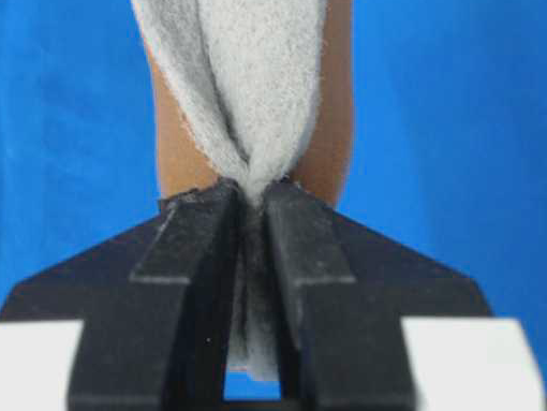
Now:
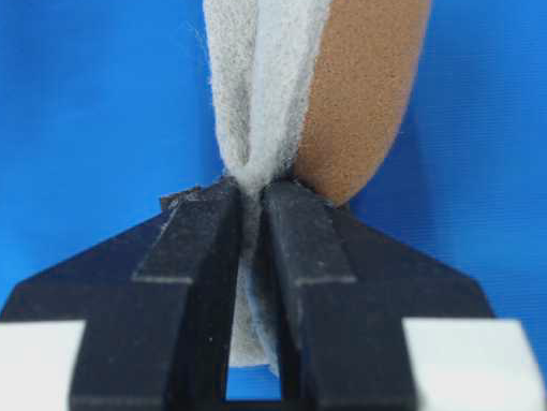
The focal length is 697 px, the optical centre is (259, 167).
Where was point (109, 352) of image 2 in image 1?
on the gripper
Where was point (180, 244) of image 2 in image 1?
on the gripper
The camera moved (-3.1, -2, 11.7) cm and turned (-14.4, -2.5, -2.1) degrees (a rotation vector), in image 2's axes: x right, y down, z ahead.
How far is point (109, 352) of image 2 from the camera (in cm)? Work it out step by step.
Match in image 1: it moves with the camera, so can't triangulate
Estimated depth ≈ 7.0 cm
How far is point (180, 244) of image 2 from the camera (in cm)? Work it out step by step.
Match in image 1: it moves with the camera, so can't triangulate
Estimated depth ≈ 10.0 cm
